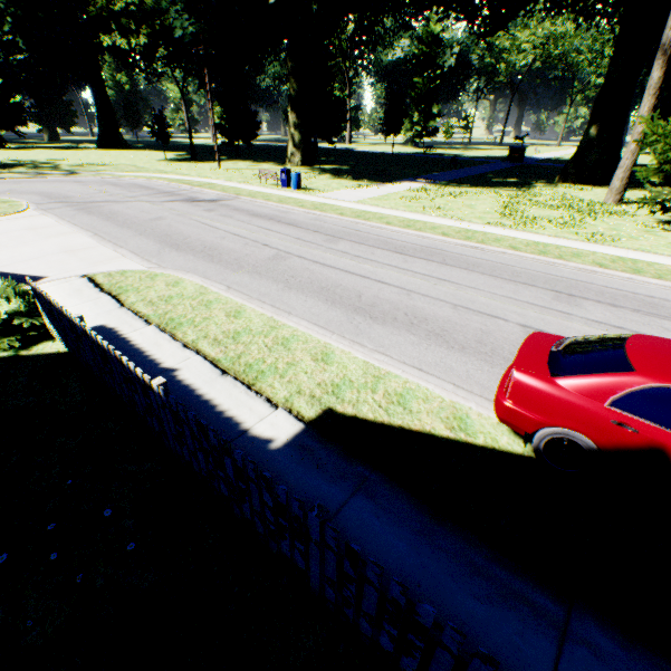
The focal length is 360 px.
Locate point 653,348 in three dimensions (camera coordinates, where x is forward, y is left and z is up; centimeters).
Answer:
(436, -383, -16)

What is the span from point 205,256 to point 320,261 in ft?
12.7

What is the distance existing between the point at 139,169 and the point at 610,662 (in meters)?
38.9

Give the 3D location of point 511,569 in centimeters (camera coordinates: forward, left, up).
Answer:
(363, -177, -235)

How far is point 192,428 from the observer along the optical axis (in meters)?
3.86

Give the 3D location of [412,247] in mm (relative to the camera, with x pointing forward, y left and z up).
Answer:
(13306, -2857, 3285)

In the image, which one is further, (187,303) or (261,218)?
(261,218)

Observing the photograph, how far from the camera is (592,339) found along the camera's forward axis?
499cm

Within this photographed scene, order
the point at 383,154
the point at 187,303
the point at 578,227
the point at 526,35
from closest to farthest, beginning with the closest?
the point at 187,303, the point at 578,227, the point at 383,154, the point at 526,35

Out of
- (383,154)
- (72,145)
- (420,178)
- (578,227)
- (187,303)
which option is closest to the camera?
(187,303)

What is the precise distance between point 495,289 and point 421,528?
7.76m

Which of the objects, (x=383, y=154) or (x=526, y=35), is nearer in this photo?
(x=383, y=154)

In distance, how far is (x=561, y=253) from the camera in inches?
496

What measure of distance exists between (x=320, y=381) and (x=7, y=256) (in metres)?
12.2

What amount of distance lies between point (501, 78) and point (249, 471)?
9847 cm

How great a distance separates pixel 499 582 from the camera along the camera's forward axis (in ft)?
11.6

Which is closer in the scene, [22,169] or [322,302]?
[322,302]

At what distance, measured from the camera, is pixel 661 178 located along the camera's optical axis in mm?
15520

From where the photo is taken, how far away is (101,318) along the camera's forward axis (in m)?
7.87

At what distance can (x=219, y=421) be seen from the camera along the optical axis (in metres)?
5.28

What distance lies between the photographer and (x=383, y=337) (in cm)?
766

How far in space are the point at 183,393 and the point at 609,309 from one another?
10014 millimetres

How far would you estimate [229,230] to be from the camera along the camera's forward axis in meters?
14.7
